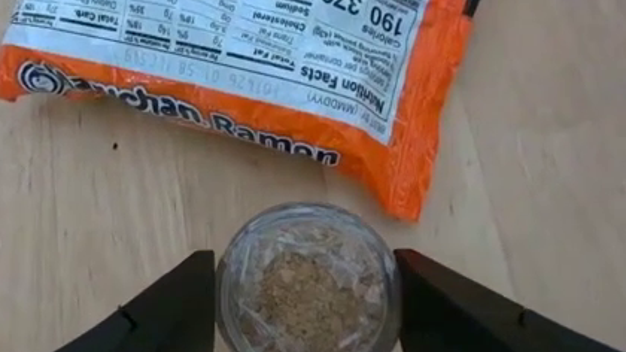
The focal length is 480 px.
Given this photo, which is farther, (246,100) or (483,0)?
(483,0)

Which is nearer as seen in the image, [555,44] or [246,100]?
[246,100]

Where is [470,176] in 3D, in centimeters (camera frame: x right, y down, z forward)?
(4.7, 0.0, 15.3)

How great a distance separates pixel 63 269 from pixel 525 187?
0.491 ft

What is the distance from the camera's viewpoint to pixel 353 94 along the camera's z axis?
133mm

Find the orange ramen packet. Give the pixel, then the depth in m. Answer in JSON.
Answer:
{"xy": [254, 26], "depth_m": 0.132}

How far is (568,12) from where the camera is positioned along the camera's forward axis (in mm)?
161

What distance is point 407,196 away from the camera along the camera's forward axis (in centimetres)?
14.0

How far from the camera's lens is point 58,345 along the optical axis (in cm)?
14.9

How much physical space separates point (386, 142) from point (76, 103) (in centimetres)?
11.0

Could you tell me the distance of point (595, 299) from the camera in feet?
0.473

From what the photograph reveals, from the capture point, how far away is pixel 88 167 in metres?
0.160

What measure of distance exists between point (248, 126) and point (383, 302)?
0.207 ft

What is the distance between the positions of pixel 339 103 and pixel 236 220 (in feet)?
0.168

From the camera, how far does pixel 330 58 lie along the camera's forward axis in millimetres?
134

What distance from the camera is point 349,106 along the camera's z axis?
13.2cm

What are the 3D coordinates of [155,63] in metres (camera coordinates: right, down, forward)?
(-0.044, -0.031, 0.130)
